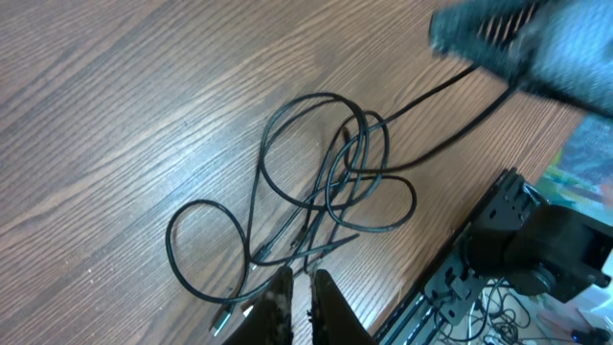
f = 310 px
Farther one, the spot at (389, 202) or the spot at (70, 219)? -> The spot at (389, 202)
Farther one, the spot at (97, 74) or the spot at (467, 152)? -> The spot at (467, 152)
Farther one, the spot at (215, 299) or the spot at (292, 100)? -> The spot at (292, 100)
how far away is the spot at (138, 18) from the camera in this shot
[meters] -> 0.364 m
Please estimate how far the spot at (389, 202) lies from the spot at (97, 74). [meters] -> 0.385 m
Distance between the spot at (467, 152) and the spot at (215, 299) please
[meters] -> 0.410 m
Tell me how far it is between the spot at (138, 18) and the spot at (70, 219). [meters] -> 0.239 m
